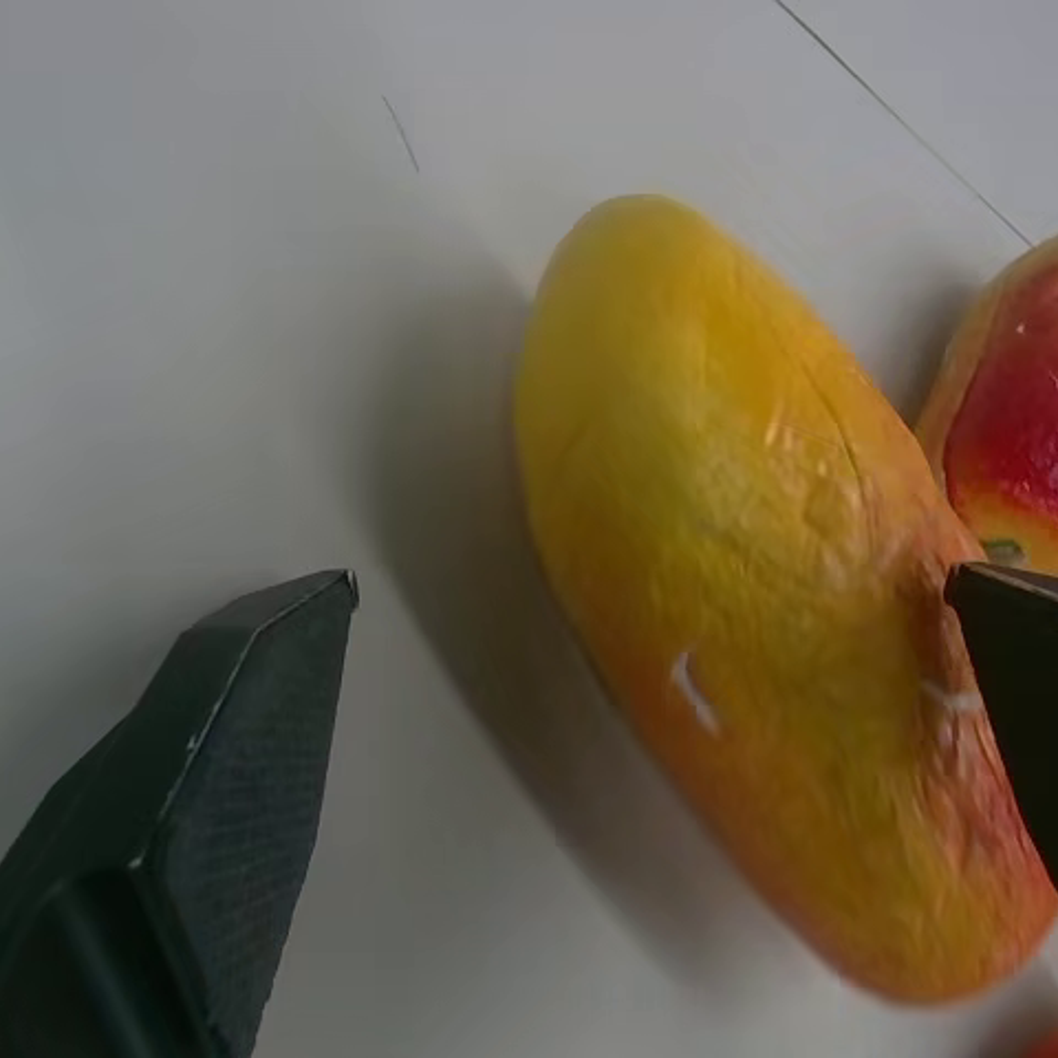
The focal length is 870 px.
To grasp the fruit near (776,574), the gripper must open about 4.5 cm.
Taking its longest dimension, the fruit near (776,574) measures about 9.8 cm.
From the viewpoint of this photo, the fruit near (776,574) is 8.9 cm away.
